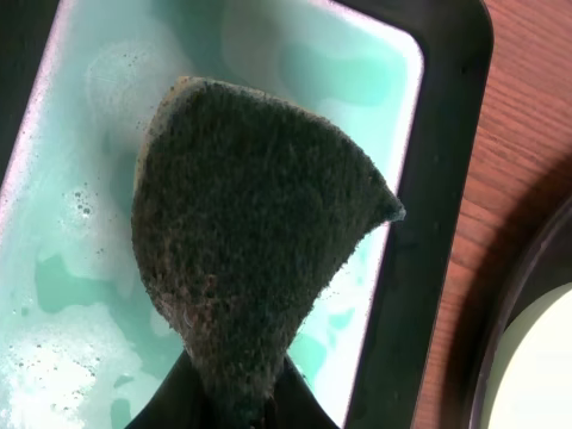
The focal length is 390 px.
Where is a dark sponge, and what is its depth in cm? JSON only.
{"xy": [263, 196], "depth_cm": 7.1}
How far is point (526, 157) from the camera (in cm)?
22.2
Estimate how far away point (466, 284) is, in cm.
21.2
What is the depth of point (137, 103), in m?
0.17
